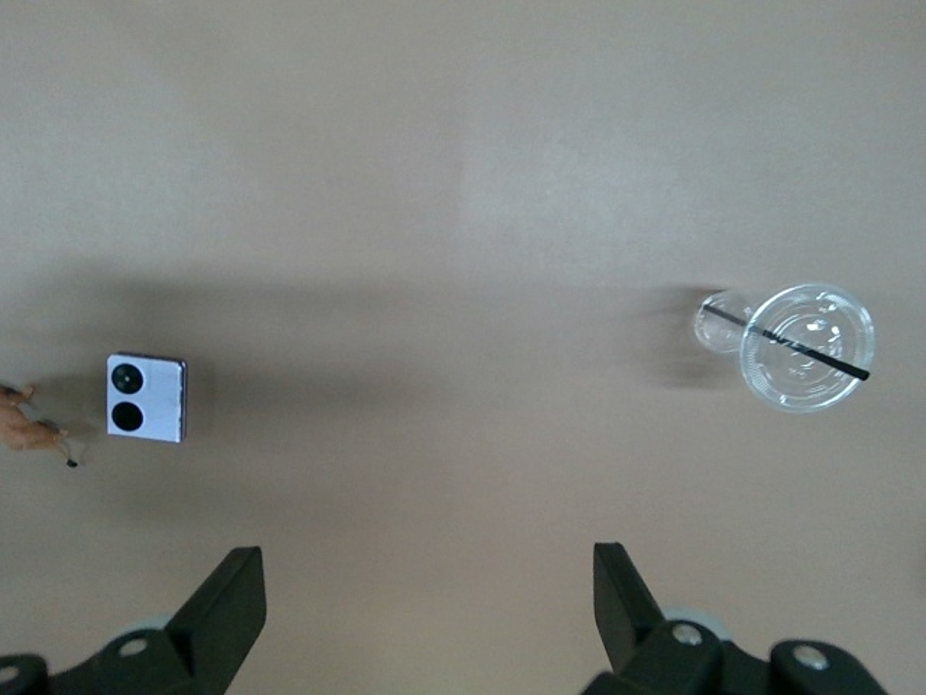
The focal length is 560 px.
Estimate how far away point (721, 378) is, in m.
0.56
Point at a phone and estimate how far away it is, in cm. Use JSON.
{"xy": [146, 398], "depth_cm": 55.7}
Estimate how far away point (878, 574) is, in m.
0.60
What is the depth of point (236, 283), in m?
0.55
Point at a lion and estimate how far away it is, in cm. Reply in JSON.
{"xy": [20, 420], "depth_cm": 54.3}
